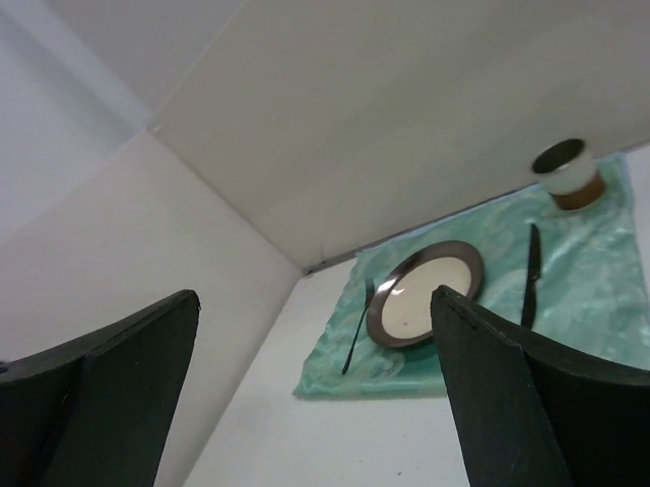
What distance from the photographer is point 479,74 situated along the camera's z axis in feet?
2.089

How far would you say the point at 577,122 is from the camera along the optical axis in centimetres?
63.0

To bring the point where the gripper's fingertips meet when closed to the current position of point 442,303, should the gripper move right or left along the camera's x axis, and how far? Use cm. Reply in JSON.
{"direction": "right", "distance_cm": 4.5}

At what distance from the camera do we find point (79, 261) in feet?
2.686

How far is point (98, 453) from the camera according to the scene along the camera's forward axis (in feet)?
0.280

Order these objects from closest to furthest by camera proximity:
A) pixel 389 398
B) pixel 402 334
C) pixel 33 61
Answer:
pixel 389 398 → pixel 402 334 → pixel 33 61

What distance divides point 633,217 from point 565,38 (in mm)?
273

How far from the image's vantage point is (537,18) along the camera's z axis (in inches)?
22.00

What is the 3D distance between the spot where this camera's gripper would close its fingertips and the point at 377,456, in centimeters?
45.3

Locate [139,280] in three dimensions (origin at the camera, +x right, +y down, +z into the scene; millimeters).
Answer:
(-414, 75, 884)

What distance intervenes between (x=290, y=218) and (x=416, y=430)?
0.648 metres

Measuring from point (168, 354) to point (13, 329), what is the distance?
798mm

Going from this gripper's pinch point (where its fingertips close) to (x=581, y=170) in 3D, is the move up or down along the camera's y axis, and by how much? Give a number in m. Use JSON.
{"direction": "up", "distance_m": 0.122}

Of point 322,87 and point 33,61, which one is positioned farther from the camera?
point 33,61

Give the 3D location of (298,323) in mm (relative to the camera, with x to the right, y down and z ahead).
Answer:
(-69, 182, 956)

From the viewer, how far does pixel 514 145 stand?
0.692 m

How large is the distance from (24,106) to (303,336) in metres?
0.769

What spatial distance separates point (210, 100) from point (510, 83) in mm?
601

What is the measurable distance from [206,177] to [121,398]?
1.016 meters

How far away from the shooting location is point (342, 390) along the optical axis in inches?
25.38

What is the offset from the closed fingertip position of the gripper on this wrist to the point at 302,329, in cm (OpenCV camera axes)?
(-5.1, 16.9, 76.4)

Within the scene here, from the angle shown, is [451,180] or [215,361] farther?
[215,361]

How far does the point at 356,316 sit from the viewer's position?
0.783m

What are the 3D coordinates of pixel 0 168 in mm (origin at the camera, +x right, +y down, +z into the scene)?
(-640, -152, 777)

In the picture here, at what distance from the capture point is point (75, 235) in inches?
32.63

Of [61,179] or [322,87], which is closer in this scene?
[322,87]

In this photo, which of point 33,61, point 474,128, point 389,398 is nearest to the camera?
point 389,398
